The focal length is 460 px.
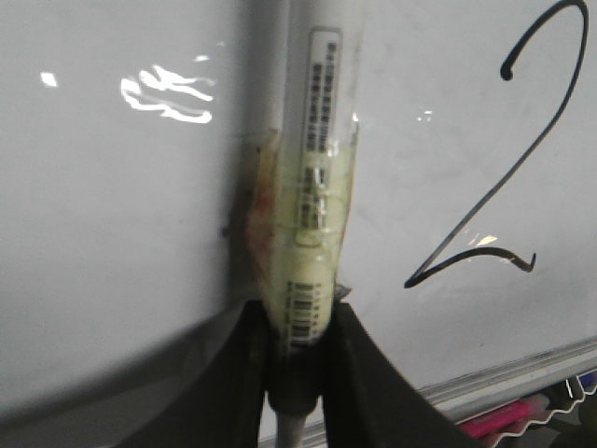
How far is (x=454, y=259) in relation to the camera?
16.7 centimetres

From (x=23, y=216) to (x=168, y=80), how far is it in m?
0.040

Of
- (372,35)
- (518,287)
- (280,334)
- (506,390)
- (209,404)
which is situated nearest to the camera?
(209,404)

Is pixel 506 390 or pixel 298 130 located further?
pixel 506 390

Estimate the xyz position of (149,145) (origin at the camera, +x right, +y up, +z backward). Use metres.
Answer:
(-0.032, 0.013, -0.100)

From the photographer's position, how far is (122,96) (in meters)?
0.094

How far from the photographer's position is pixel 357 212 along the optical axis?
0.136 meters

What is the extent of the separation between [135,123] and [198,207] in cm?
2.4

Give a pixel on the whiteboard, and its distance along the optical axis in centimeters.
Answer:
(112,234), 10.2 centimeters

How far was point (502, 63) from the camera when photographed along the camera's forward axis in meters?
0.146

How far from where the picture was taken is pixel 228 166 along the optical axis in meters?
0.110

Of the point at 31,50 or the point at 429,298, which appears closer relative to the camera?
the point at 31,50

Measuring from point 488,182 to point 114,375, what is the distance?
132mm

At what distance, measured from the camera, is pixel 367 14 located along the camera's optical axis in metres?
0.116

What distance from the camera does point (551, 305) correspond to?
22.0cm

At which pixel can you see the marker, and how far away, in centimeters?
[313,187], 9.0 centimeters

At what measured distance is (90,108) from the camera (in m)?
0.092

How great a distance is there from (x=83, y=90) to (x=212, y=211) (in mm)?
38

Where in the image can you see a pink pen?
[504,420]

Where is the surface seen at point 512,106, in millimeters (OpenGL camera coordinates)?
(71, 33, -155)
